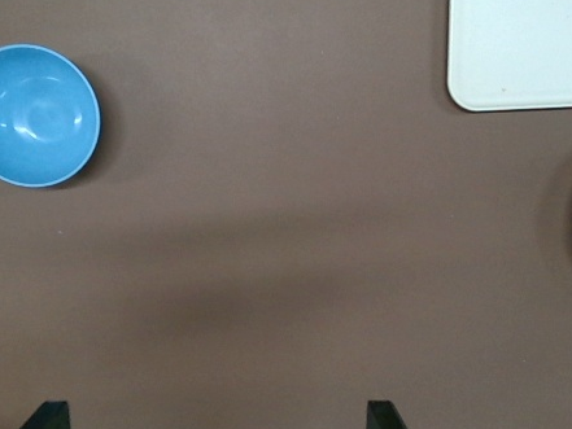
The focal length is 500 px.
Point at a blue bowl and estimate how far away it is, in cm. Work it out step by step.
Pixel: (27, 105)
Edge pixels: (28, 44), (28, 185)
Apparent size = 185 - 44 = 141 px
Actual size ≈ 13.6 cm
Distance from the camera = focal length · actual size / apparent size = 500 · 13.6 / 141 = 48.2 cm
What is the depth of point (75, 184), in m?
0.547
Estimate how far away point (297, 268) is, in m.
0.577
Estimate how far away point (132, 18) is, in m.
0.516
